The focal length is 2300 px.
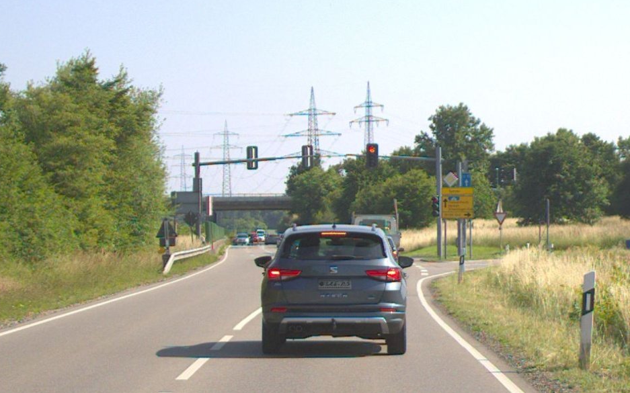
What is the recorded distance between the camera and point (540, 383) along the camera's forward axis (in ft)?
75.0

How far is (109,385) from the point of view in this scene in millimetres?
22346

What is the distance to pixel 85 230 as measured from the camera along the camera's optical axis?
67062mm

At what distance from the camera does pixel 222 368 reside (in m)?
24.8

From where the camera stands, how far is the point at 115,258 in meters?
66.8

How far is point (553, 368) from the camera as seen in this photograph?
2509 cm

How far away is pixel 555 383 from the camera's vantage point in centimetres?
2297

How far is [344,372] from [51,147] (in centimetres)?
4308

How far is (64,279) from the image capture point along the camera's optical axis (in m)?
54.0

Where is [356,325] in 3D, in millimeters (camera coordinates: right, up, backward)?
(482, -1518, -27288)

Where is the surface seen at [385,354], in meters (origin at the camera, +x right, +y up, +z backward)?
(0.85, -1.89, -27.81)

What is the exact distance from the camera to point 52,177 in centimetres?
6535

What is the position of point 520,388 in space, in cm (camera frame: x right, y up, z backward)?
(198, -185, -2223)
